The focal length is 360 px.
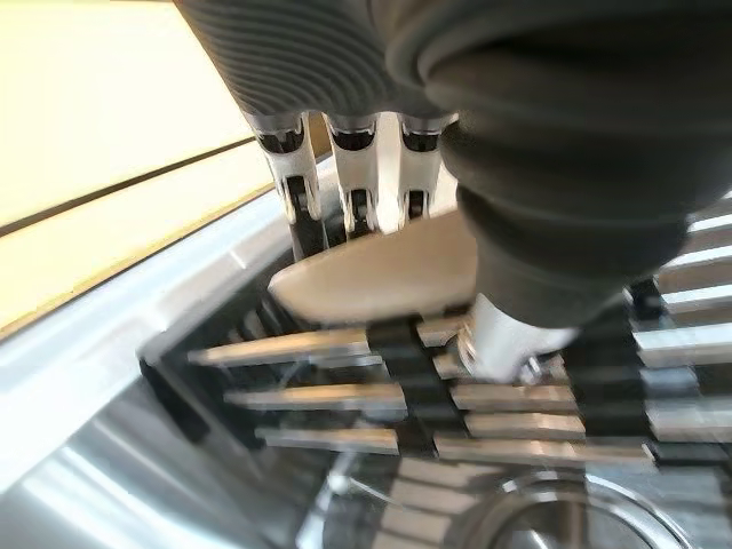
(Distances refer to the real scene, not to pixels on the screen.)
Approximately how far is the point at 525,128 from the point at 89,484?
18.4cm

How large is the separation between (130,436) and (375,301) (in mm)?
124

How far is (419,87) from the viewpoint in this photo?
0.063 m

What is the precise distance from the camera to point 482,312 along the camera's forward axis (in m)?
0.084

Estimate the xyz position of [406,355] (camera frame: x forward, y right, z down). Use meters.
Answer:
(0.112, 0.009, 0.019)

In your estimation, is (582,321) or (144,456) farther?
(144,456)

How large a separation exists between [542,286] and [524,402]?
63mm

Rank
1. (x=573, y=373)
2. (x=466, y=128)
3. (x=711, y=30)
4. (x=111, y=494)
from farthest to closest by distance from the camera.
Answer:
(x=111, y=494)
(x=573, y=373)
(x=466, y=128)
(x=711, y=30)

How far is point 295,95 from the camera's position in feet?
0.248

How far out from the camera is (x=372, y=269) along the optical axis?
110 mm

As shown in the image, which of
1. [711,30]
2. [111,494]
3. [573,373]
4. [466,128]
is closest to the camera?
[711,30]

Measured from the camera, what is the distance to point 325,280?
0.379 feet

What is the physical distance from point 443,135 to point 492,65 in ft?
0.049

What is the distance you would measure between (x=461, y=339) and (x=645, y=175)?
6.2 centimetres

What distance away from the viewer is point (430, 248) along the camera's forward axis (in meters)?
0.106

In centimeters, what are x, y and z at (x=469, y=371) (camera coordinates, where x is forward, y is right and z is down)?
(10.5, 2.7, 2.2)

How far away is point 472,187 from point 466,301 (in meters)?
0.050

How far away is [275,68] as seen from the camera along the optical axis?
6.7cm

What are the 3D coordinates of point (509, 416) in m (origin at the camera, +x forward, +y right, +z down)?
(0.114, 0.042, 0.038)

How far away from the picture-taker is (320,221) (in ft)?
0.414

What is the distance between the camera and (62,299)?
224 millimetres

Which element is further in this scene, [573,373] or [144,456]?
[144,456]
